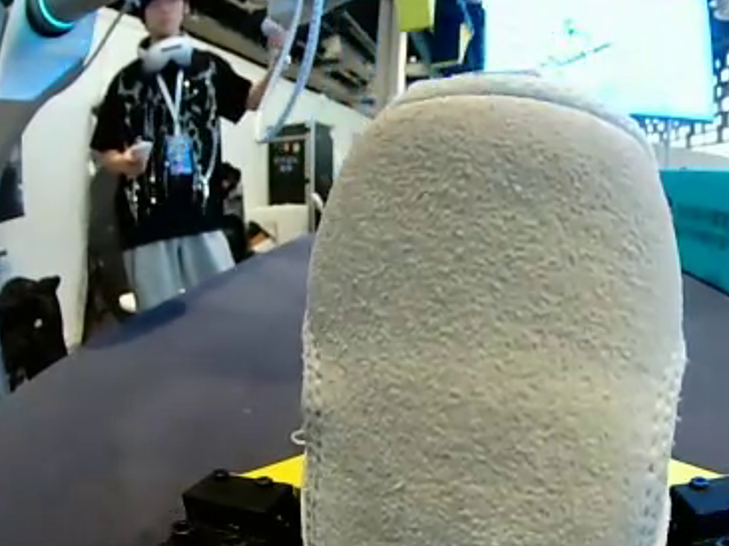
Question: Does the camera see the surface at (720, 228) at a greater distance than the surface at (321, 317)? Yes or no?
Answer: yes

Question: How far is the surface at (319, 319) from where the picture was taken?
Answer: approx. 2.6 in

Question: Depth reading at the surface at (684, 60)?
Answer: approx. 44.7 in

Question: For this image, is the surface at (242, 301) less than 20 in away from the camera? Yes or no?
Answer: yes

